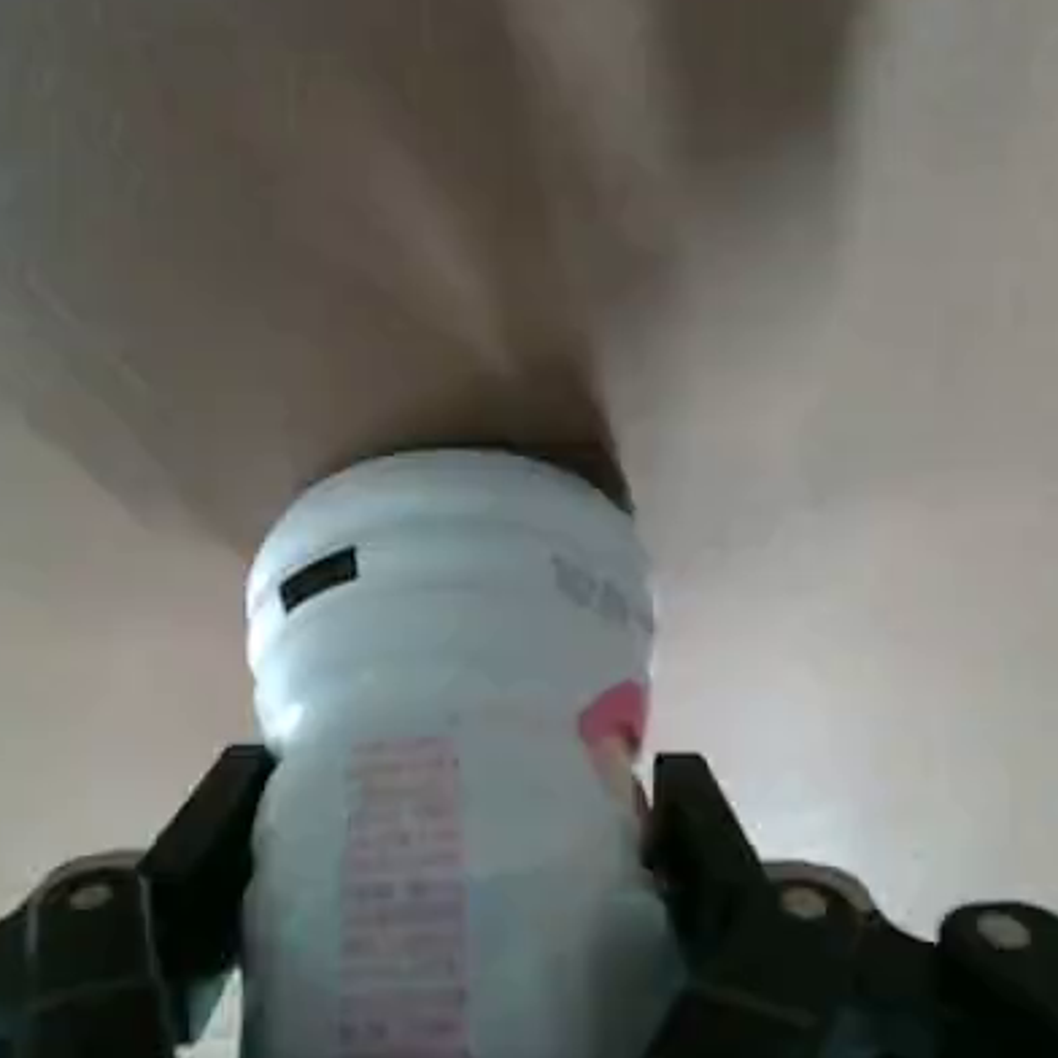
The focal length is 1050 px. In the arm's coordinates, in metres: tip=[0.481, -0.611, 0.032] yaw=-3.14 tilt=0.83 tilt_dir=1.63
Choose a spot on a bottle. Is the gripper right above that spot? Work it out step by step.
Bottle: pixel (454, 921)
Going straight down, the gripper lands at: (466, 572)
Error right in the image ≈ 0.000 m
Error up in the image ≈ 0.040 m, after correcting for the viewing angle (in raw pixels, the point is below the landing spot)
Image right, in the arm's axes = (cos(yaw), sin(yaw)) = (cos(-3.14), sin(-3.14)) = (-1.000, -0.002)
Image up, in the arm's axes = (-sin(yaw), cos(yaw)) = (0.002, -1.000)
Move = error right × image right + error up × image up = 0.000 × (-1.000, -0.002) + 0.040 × (0.002, -1.000) = (0.000, -0.040) m
Target = tip + move = (0.481, -0.611) + (0.000, -0.040) = (0.481, -0.651) m
Length of the move = √(0.000² + (-0.040)²) = 0.040 m
Lined up (within 0.02 m)? 0.040 ≥ 0.02, so no
